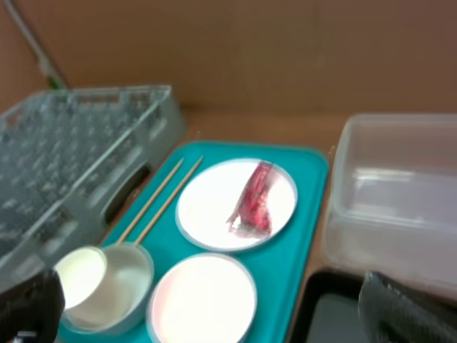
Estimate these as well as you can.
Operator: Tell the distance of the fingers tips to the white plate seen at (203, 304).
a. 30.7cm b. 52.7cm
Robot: a
